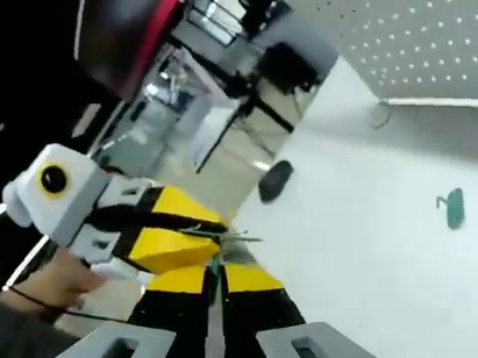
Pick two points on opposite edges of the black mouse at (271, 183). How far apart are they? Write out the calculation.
Actual size ≈ 9.9 cm
Edges: (262, 201), (285, 160)
Apparent size = √((285 - 262)² + (201 - 160)²) = 47 px
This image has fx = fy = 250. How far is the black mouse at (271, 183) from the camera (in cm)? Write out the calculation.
Depth = focal length × actual size / apparent size = 250 × 9.9 / 47 = 52.7 cm
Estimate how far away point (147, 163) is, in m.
5.55
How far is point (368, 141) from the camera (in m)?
0.35
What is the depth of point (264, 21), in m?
2.56
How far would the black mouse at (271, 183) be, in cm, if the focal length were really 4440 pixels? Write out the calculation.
Depth = focal length × actual size / apparent size = 4440 × 9.9 / 47 = 935.2 cm
